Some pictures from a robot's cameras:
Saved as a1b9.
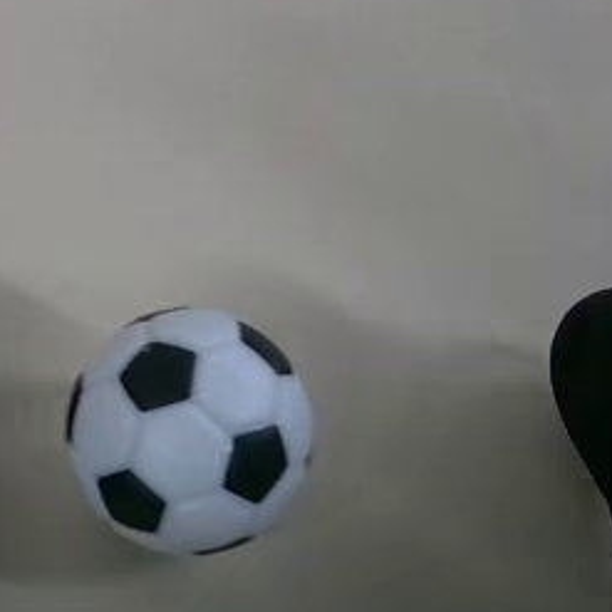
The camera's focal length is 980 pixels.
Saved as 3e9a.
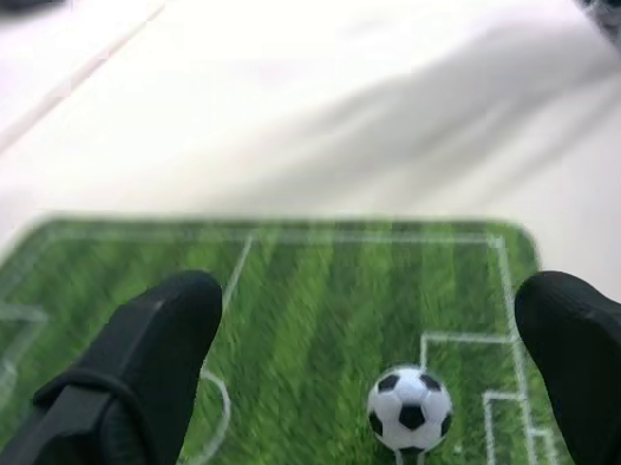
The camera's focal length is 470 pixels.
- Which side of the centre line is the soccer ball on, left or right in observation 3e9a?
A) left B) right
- B
